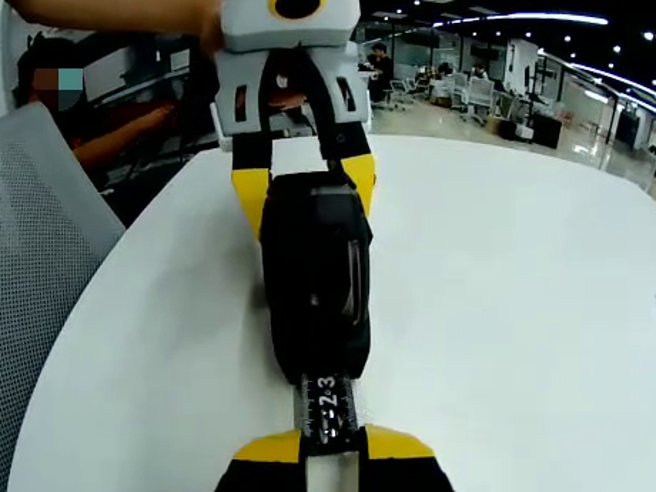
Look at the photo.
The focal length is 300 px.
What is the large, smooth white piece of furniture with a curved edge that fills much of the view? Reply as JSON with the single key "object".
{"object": "table"}

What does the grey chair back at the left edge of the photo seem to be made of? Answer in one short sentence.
It seems to be made of woven mesh fabric.

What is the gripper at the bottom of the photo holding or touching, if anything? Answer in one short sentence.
It is gripping the end of a dark measuring tape with white markings.

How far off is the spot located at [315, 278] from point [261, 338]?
6.9 centimeters

